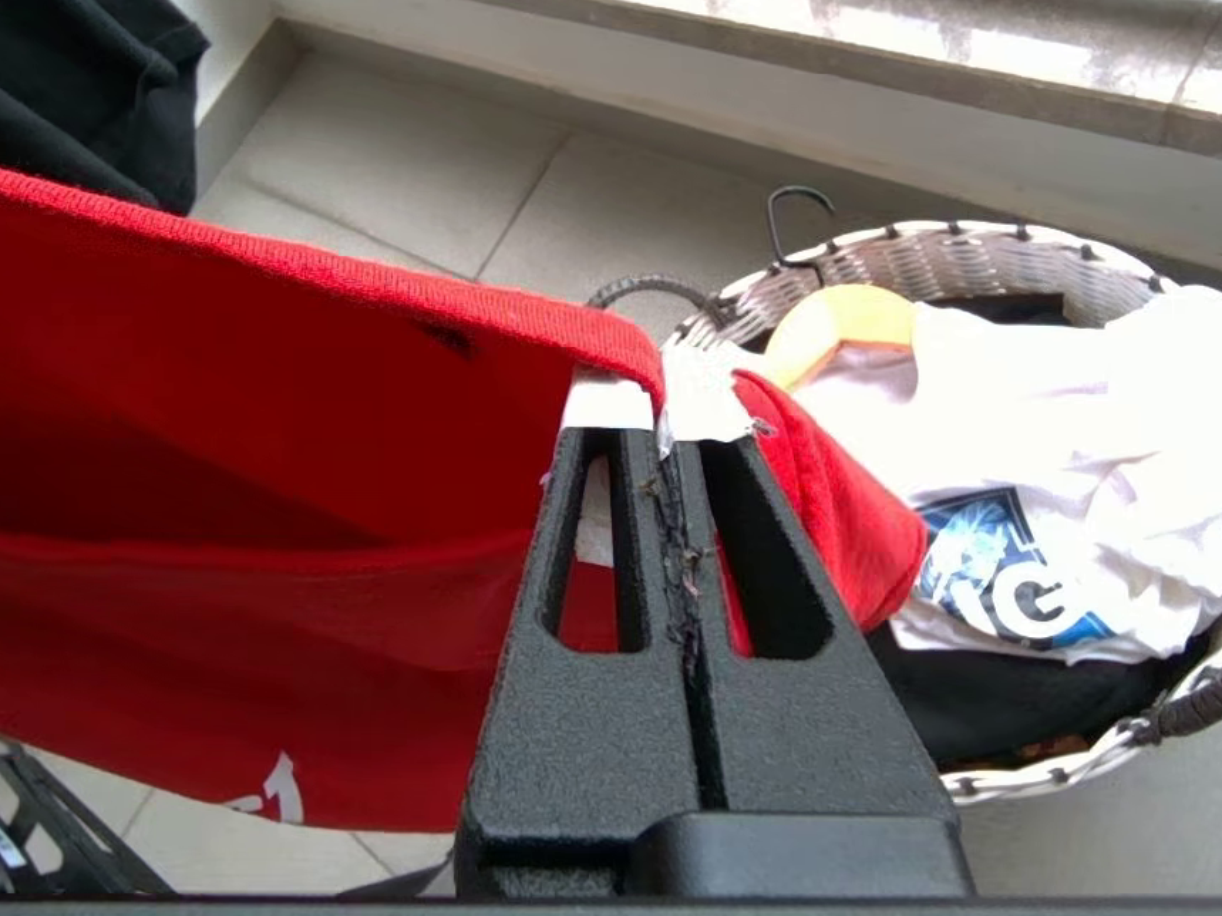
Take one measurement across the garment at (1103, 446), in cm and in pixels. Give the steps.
Physical size: about 17.9 cm
Endpoints: (1054, 327), (1184, 642)
Apparent size = sqrt((1184 - 1054)^2 + (642 - 327)^2) = 341 px
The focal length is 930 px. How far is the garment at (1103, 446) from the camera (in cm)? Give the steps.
Distance from the camera = focal length * physical size / apparent size = 930 * 17.9 / 341 = 48.8 cm
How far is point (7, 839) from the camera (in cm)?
50.5
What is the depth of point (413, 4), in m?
1.15
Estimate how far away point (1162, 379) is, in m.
0.49
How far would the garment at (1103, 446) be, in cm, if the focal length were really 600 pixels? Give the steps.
Distance from the camera = focal length * physical size / apparent size = 600 * 17.9 / 341 = 31.5 cm
